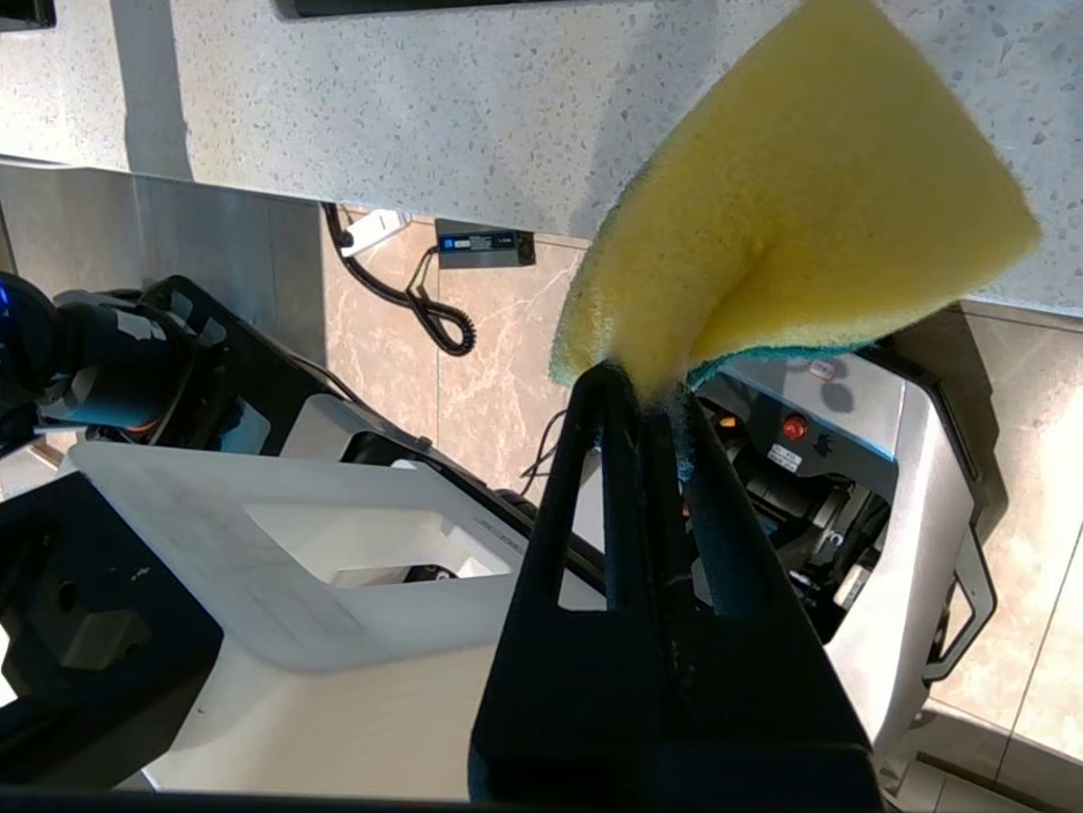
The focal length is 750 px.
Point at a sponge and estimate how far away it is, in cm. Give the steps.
Position in the image: (818, 215)
Opposite edges: (610, 359), (955, 98)
Apparent span = sqrt((955 - 610)^2 + (359 - 98)^2) = 433 px
Real span: about 8.3 cm
Distance = focal length * real span / apparent span = 750 * 8.3 / 433 = 14.4 cm
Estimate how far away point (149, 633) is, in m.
0.21
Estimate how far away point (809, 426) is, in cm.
95.0
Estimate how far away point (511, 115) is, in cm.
35.4
